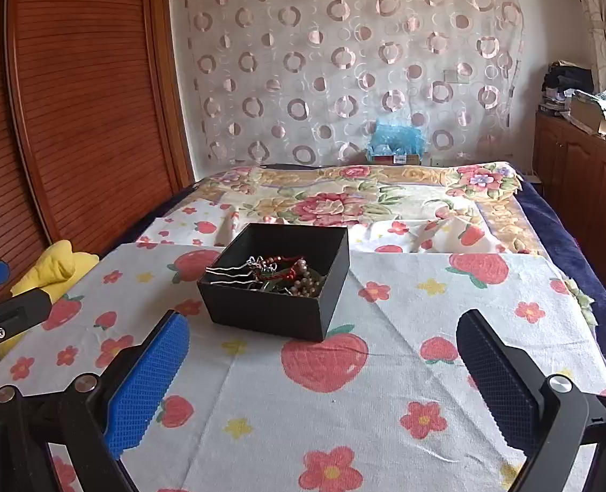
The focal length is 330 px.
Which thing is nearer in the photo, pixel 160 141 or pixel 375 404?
pixel 375 404

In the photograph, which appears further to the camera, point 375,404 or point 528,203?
point 528,203

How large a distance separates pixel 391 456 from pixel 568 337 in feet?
0.694

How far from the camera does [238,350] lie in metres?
0.311

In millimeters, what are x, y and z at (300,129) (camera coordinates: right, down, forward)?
(-25, -776, 2125)

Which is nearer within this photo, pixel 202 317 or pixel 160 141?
pixel 202 317

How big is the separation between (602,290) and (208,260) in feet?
3.066

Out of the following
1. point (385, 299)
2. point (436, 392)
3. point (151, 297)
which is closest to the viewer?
point (436, 392)

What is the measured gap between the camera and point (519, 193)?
1.081 metres

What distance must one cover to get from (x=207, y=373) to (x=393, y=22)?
209.3 cm

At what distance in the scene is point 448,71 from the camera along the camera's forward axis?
1.690 metres

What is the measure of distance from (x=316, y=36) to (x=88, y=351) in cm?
207.7

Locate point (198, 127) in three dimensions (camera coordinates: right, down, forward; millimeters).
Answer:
(-788, -866, 2268)

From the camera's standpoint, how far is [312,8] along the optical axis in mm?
1684

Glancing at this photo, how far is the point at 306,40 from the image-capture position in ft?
5.914

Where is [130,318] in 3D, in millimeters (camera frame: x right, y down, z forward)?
(-215, 92, 365)

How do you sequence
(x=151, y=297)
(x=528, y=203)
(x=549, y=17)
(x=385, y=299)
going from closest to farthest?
(x=385, y=299) < (x=151, y=297) < (x=528, y=203) < (x=549, y=17)

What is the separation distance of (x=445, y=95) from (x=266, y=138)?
1242 millimetres

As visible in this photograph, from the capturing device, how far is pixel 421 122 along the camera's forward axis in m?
1.923

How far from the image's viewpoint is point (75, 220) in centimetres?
89.2

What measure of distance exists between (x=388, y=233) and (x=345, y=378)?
0.770 m

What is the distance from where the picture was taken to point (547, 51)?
55.30 inches

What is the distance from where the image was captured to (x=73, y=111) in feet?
2.697
